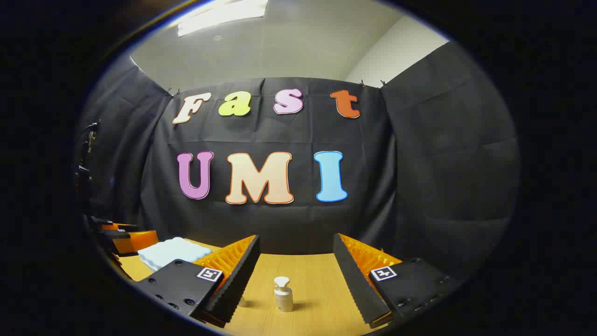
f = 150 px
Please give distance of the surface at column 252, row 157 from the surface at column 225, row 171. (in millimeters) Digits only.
184
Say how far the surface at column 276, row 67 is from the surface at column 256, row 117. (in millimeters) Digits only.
2653
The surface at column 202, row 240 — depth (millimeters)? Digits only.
705
